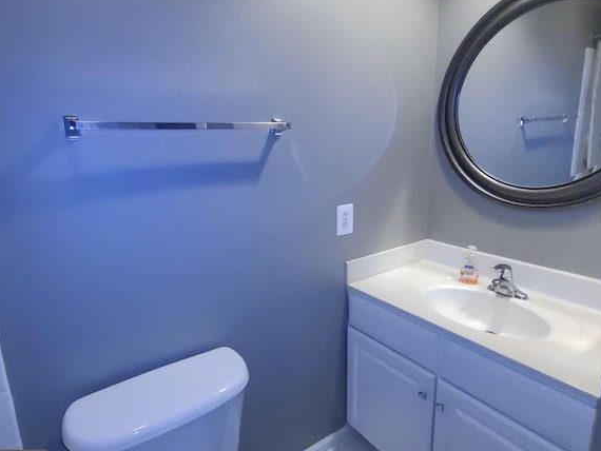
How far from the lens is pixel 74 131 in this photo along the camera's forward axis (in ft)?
2.72

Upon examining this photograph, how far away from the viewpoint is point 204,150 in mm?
1061

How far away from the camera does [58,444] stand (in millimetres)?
968

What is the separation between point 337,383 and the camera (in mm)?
1581

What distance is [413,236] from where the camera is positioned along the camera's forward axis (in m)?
1.73

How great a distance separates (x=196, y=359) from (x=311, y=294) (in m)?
0.51

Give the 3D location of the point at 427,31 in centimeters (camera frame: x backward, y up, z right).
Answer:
(-155, 89, 58)

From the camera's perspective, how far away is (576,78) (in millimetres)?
1200

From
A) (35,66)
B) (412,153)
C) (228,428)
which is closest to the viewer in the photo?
(35,66)

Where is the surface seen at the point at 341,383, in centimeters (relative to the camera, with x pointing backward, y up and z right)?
(-159, -73, 19)

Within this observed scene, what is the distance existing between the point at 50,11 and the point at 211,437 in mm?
1196

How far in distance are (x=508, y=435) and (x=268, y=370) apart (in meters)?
0.81

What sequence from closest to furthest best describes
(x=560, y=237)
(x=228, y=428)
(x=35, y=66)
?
(x=35, y=66), (x=228, y=428), (x=560, y=237)

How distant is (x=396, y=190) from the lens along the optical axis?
1600 millimetres

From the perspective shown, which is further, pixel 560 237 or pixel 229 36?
pixel 560 237

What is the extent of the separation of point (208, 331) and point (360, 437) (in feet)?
3.47

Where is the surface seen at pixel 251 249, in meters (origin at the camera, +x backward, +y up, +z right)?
(-1.21, -0.08, -0.17)

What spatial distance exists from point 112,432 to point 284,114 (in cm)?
104

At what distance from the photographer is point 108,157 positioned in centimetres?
92

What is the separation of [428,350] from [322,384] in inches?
22.0

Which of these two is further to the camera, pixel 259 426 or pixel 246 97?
pixel 259 426

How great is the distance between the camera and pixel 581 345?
3.31ft

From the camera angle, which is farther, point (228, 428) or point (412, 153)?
point (412, 153)
